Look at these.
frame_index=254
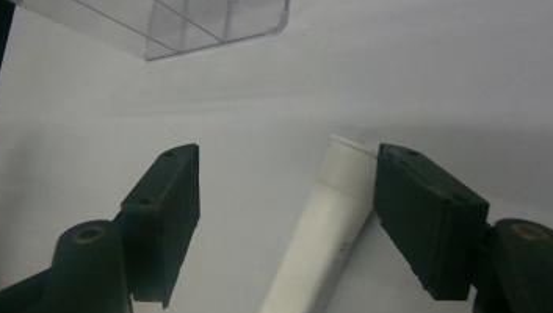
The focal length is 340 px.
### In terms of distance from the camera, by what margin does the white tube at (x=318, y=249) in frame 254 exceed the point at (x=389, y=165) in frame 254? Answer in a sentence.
The white tube at (x=318, y=249) in frame 254 is more remote from the camera than the point at (x=389, y=165) in frame 254 by 5.5 cm.

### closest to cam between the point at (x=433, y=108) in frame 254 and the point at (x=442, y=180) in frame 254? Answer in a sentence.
The nearer to the camera, of the point at (x=433, y=108) in frame 254 and the point at (x=442, y=180) in frame 254, is the point at (x=442, y=180) in frame 254.

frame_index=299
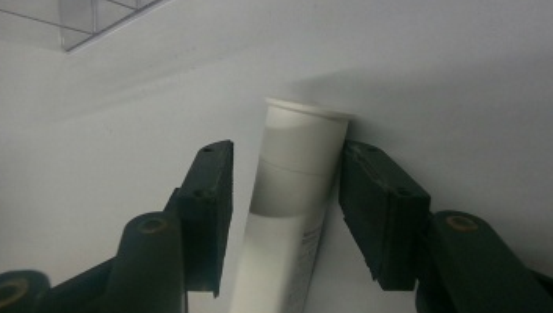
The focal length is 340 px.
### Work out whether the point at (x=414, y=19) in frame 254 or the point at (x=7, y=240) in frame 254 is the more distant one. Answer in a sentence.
Checking the point at (x=414, y=19) in frame 254 against the point at (x=7, y=240) in frame 254, the farther from the camera turns out to be the point at (x=7, y=240) in frame 254.

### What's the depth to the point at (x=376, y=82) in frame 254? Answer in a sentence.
The range from the camera to the point at (x=376, y=82) in frame 254 is 15.1 cm.

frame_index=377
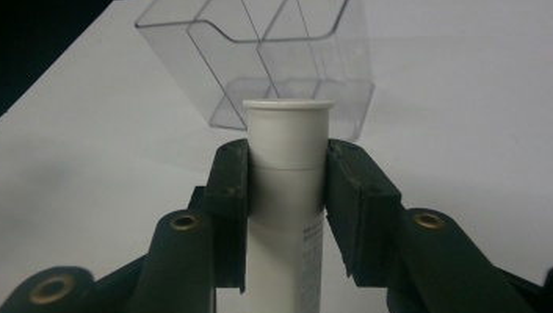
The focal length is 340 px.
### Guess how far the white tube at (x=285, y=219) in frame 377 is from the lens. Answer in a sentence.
Along the camera's viewing axis, the white tube at (x=285, y=219) in frame 377 is 9.1 cm out.

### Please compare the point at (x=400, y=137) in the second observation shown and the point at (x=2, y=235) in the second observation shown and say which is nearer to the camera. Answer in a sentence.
The nearer to the camera, of the point at (x=400, y=137) in the second observation shown and the point at (x=2, y=235) in the second observation shown, is the point at (x=400, y=137) in the second observation shown.

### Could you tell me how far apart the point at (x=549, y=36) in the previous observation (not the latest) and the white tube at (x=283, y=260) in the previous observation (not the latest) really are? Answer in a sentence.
The point at (x=549, y=36) in the previous observation (not the latest) and the white tube at (x=283, y=260) in the previous observation (not the latest) sit about 8.4 cm from each other.

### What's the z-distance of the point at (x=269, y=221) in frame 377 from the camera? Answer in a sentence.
In camera coordinates, the point at (x=269, y=221) in frame 377 has a depth of 9.1 cm.

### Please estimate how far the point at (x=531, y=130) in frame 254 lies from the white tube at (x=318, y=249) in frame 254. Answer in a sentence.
The point at (x=531, y=130) in frame 254 and the white tube at (x=318, y=249) in frame 254 are 8.9 cm apart.

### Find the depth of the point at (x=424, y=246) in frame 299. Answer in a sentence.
The z-distance from the camera to the point at (x=424, y=246) in frame 299 is 7.0 cm.

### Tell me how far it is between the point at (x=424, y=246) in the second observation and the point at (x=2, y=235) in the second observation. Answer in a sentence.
Going straight from the point at (x=424, y=246) in the second observation to the point at (x=2, y=235) in the second observation covers 34.1 cm.

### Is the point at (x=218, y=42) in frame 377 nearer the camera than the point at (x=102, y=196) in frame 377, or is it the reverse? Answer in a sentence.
Depth-wise, of the point at (x=218, y=42) in frame 377 and the point at (x=102, y=196) in frame 377, the nearer is the point at (x=218, y=42) in frame 377.

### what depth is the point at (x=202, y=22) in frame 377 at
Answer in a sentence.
Along the camera's viewing axis, the point at (x=202, y=22) in frame 377 is 17.7 cm out.

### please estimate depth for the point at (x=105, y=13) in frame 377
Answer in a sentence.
The depth of the point at (x=105, y=13) in frame 377 is 52.1 cm.

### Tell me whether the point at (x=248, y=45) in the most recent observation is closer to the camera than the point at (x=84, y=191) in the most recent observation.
yes

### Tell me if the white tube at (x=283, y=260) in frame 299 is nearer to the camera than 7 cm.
no

